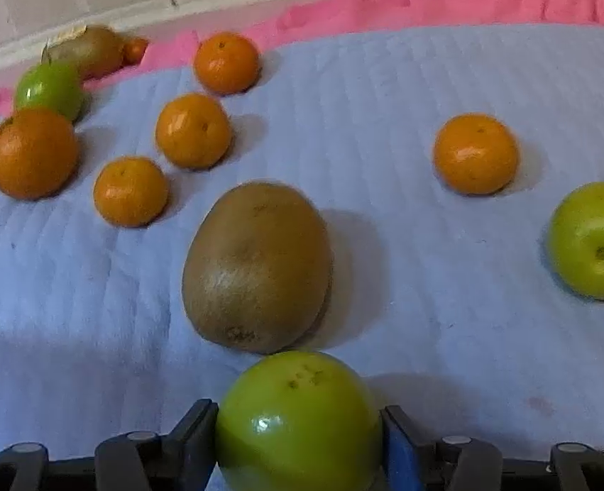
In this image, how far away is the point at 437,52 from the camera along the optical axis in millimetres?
326

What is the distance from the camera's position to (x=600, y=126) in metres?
0.264

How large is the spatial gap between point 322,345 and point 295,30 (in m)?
0.261

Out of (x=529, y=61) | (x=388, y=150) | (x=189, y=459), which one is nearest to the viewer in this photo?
(x=189, y=459)

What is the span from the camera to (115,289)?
0.241m

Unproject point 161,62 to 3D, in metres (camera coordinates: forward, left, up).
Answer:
(0.365, 0.102, 0.135)

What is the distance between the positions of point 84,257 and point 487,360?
197mm

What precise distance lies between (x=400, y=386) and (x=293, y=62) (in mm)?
234

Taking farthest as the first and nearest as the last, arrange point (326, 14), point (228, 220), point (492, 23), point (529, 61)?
point (326, 14) → point (492, 23) → point (529, 61) → point (228, 220)

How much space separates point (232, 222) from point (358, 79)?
16.3cm

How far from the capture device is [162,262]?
0.247m

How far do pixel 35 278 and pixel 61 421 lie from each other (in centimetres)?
8.9

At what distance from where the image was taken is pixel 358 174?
0.263m

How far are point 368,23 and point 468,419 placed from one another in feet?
0.950

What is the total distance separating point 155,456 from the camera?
0.099m

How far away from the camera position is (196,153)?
0.897 ft

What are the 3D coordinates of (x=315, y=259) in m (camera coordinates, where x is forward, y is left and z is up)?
(0.199, -0.005, -0.005)

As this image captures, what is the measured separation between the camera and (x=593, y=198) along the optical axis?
186mm

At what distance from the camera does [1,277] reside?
10.26 inches

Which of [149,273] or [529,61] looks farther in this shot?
[529,61]

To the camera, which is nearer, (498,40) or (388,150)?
(388,150)

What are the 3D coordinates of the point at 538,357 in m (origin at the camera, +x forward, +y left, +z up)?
(0.185, -0.090, -0.042)

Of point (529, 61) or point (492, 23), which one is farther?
point (492, 23)
